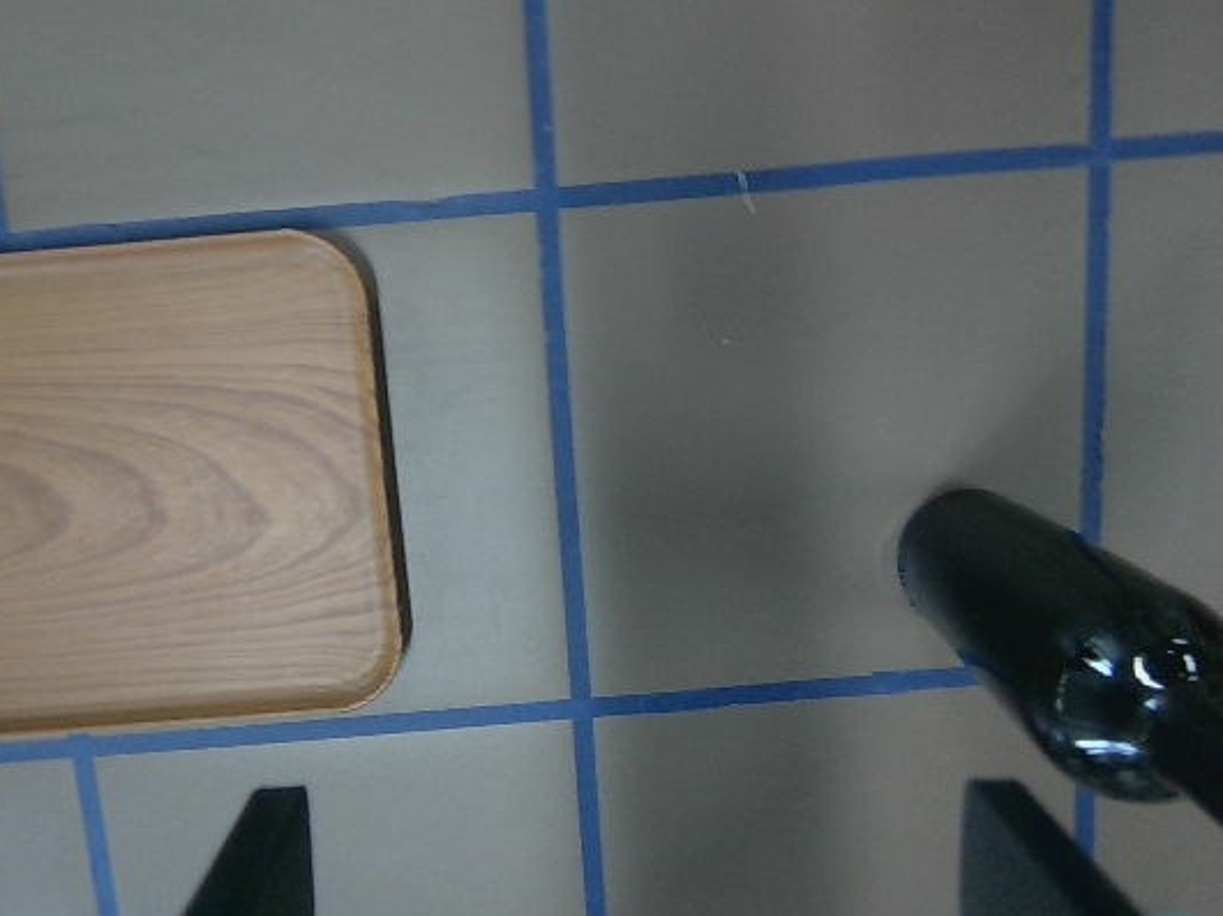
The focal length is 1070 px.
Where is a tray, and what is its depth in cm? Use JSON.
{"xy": [95, 481], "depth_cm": 48.9}
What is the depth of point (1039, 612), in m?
0.37
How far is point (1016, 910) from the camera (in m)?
0.13
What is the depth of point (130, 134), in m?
0.46
